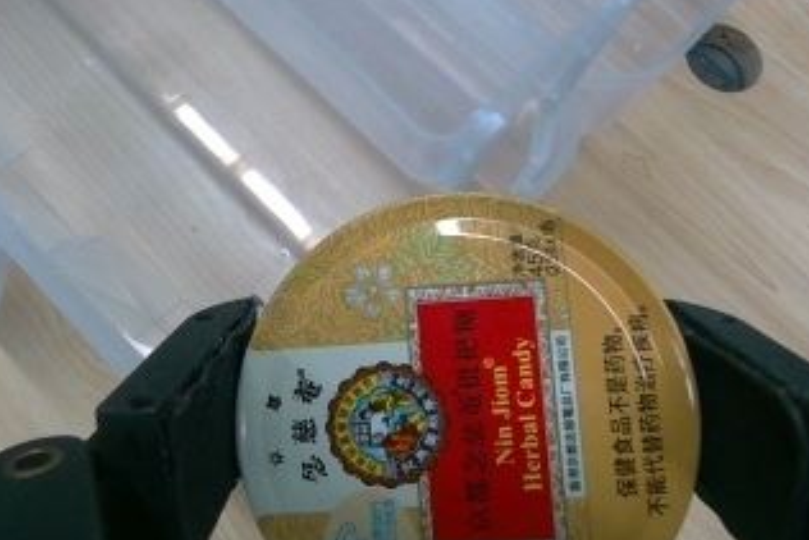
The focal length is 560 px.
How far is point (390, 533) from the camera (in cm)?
7.1
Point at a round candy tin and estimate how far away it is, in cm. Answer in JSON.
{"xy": [469, 431], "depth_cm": 7.2}
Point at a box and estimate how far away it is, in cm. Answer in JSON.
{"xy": [134, 136], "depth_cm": 30.3}
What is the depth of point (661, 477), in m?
0.071
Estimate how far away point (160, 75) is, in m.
0.313
